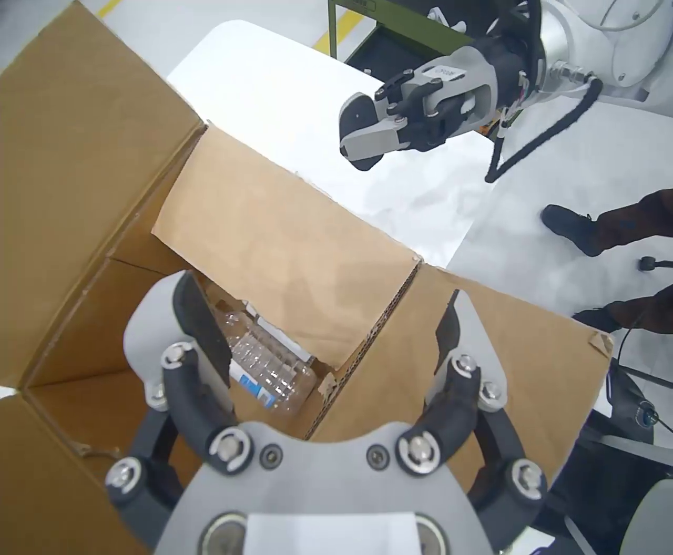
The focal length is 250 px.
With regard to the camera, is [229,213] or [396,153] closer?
[229,213]

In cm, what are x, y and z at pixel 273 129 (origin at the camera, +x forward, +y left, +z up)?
(41.3, 8.9, 25.3)

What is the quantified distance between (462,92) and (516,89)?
0.05 metres

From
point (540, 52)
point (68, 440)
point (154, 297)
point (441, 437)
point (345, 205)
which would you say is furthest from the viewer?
point (345, 205)

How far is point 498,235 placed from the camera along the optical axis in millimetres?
989

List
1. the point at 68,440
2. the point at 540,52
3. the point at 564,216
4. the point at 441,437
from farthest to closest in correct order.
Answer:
the point at 564,216 > the point at 68,440 > the point at 540,52 > the point at 441,437

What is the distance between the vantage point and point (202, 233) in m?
0.24

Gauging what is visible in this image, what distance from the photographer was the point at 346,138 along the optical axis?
0.20m

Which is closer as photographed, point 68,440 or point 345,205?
point 68,440

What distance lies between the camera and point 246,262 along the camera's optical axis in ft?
0.74

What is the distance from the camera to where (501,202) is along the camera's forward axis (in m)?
1.01

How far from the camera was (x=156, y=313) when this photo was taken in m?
0.09

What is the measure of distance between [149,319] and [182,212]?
0.19 m

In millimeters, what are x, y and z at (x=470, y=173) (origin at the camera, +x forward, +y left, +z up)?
(381, -224, 166)

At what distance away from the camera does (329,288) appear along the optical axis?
0.690ft

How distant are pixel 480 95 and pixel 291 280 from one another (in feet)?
0.67

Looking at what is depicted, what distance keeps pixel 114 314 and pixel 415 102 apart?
0.35 m

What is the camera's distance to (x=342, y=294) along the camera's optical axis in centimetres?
20.8

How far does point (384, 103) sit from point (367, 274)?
0.15m

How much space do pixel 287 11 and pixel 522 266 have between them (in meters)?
1.72

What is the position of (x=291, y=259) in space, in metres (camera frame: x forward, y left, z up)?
(0.218, 0.031, 0.018)

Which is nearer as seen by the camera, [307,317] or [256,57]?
[307,317]

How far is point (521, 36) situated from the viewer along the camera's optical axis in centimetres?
16.1
